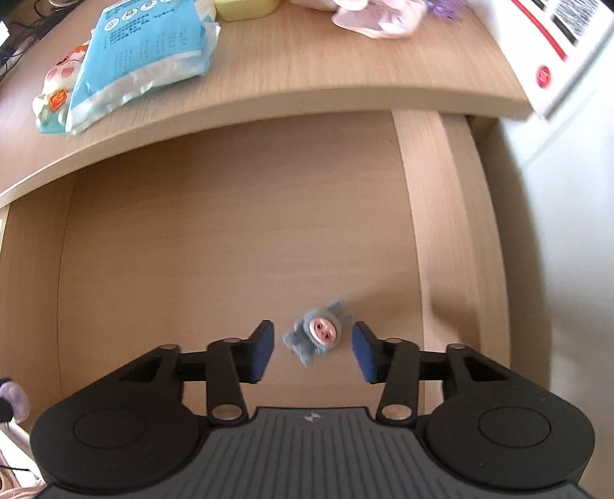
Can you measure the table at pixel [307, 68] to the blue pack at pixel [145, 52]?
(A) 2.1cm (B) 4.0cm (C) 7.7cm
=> (C) 7.7cm
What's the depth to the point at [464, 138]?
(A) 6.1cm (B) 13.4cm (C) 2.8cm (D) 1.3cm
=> (B) 13.4cm
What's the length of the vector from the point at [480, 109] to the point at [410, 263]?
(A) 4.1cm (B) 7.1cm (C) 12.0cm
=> (C) 12.0cm
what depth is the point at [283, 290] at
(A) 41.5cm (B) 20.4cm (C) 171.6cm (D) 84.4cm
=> (B) 20.4cm
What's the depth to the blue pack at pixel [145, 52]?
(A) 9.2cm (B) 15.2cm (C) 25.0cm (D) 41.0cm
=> (A) 9.2cm
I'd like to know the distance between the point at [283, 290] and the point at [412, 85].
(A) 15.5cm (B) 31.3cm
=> (A) 15.5cm
